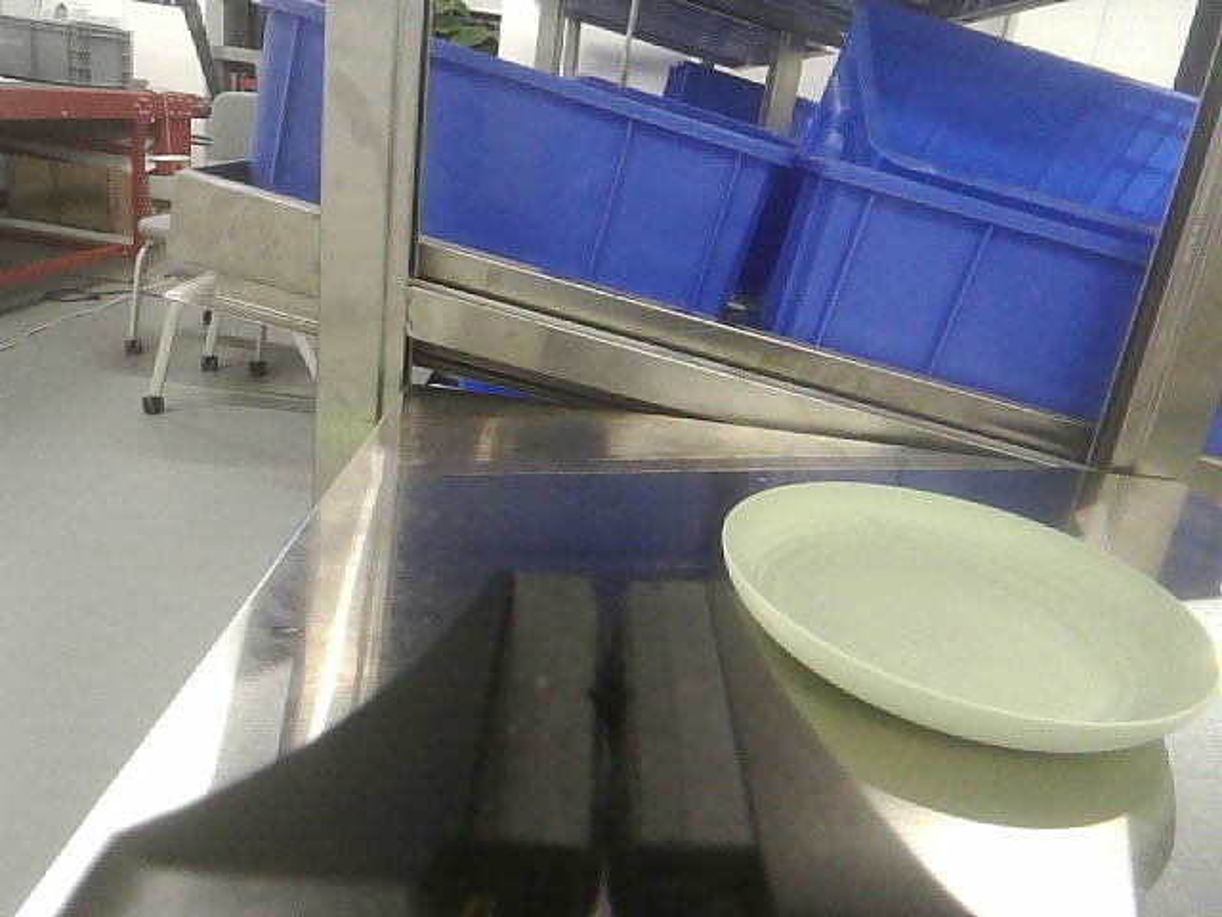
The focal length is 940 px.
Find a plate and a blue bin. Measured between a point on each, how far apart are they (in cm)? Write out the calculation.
Plate: pixel (990, 629), depth ≈ 42.6 cm
Blue bin: pixel (909, 276), depth ≈ 76.8 cm
Difference across the image ≈ 22.4 cm
Depth difference = 76.8 - 42.6 = 34.2 cm
Total distance = √(difference across the image² + depth difference²) = √(22.4² + 34.2²) = 40.9 cm
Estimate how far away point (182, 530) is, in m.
1.922
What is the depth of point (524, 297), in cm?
73.1
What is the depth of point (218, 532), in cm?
193.4
